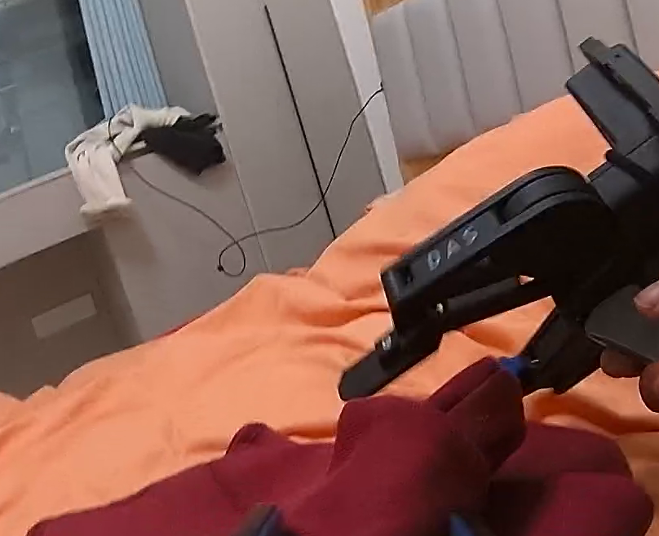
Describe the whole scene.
A hand holds a black gripper device over a bed with rumpled bedding, and a dark red cloth lies in front of it. Behind the bed are a padded headboard, a pale cabinet and a window with a curtain. Some clothes are draped by the window, and a thin dark cable hangs across the cabinet.
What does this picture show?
It shows a hand-held black gripper with its jaws at a piece of dark red fabric on a bed in a bedroom.
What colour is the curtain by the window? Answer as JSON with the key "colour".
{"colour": "light blue"}
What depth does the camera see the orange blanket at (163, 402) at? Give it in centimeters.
Around 54.7 cm.
